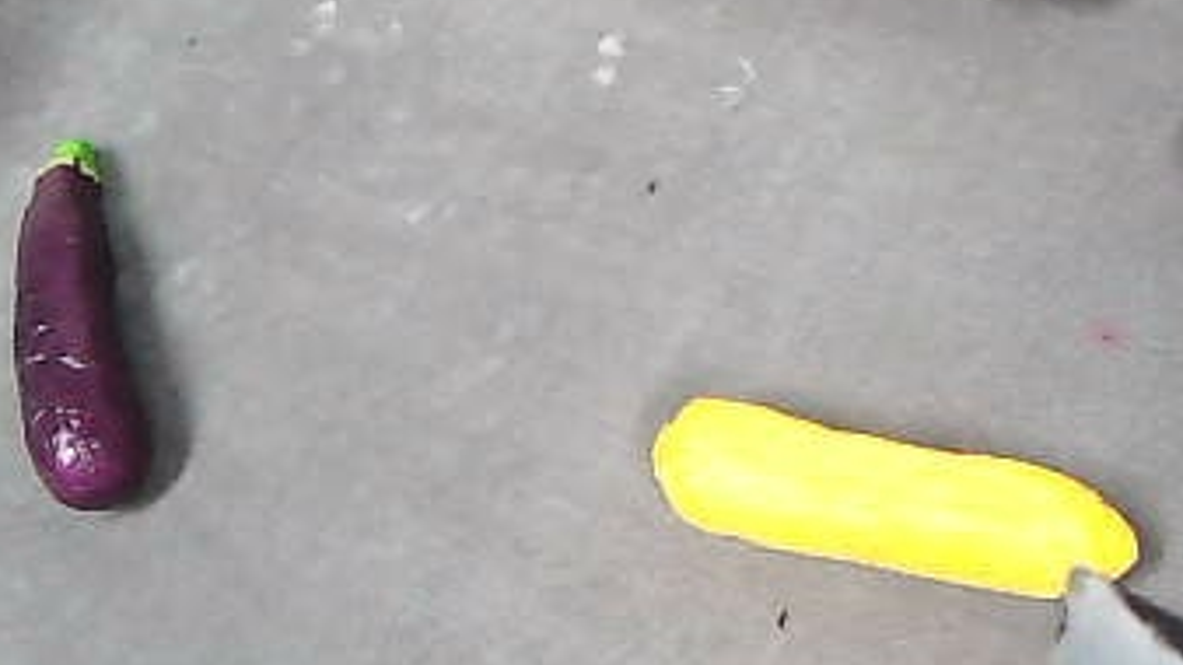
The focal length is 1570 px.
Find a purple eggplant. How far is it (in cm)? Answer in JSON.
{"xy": [85, 428], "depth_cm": 51.6}
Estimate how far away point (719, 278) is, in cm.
52.5
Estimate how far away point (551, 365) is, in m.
0.524
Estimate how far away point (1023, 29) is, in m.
0.545
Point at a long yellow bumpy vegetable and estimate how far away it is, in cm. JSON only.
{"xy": [754, 474], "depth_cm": 44.7}
